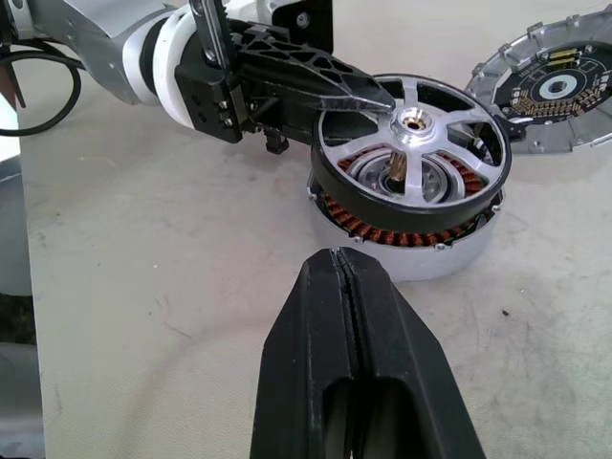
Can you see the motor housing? yes
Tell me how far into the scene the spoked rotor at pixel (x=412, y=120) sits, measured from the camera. about 6.3 inches
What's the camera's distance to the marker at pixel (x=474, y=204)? I don't see any marker in this image.
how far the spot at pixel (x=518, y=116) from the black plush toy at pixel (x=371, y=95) I don't see any black plush toy in this image.
